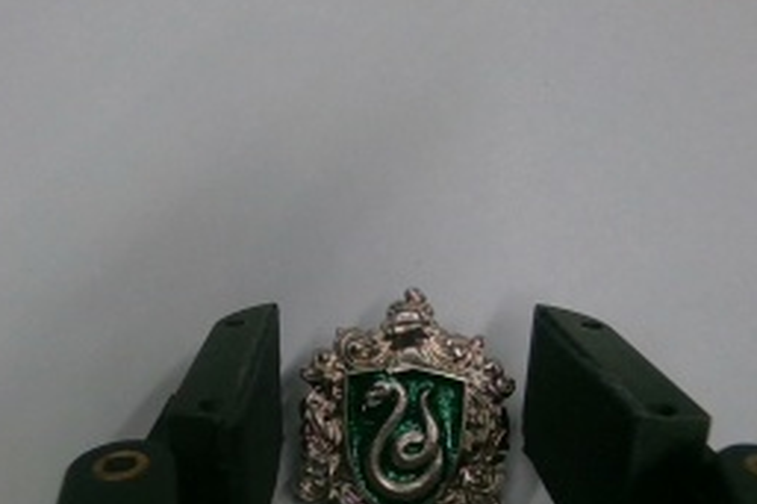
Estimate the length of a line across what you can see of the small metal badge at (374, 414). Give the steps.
Real span ≈ 3.0 cm
Endpoints: (302, 411), (505, 422)
Span in pixels = √((505 - 302)² + (422 - 411)²) = 203 px
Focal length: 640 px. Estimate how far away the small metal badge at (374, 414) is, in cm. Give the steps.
Distance from the camera = focal length × real span / span in pixels = 640 × 3.0 / 203 = 9.5 cm
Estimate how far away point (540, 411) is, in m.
0.091
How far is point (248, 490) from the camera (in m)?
0.075
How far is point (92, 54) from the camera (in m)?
0.143
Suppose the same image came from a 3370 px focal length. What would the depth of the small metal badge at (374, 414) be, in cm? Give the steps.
Distance from the camera = focal length × real span / span in pixels = 3370 × 3.0 / 203 = 49.8 cm
